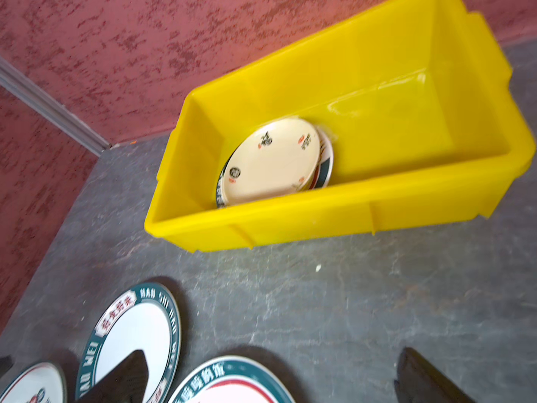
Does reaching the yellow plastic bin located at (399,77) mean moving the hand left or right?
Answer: Easy: right.
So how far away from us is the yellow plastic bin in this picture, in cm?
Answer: It's 35.6 cm away.
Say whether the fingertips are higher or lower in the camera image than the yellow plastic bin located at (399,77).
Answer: The fingertips are lower in the camera image.
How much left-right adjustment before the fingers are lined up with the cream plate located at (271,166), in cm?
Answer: Roughly 0.2 cm right.
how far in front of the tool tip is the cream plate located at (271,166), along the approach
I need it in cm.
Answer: The cream plate located at (271,166): 31.2 cm.
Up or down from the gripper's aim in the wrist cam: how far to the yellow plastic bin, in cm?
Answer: Should be 9.8 cm up.
